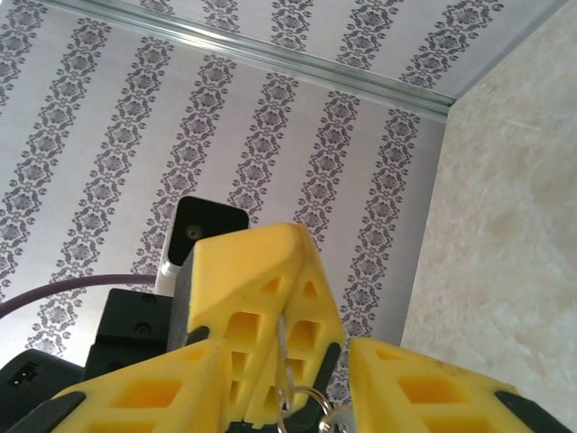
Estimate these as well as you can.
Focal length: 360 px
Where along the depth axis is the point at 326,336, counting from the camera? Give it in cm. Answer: 11.2 centimetres
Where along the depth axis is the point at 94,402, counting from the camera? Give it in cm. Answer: 6.1 centimetres
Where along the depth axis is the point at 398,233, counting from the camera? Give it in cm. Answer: 70.3 centimetres
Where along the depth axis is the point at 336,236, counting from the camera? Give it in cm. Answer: 69.9 centimetres
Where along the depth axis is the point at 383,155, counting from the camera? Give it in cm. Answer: 73.0 centimetres
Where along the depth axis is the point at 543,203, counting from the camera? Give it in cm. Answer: 36.3 centimetres
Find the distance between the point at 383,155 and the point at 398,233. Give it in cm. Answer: 16.2 centimetres
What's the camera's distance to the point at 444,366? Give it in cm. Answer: 7.2 centimetres
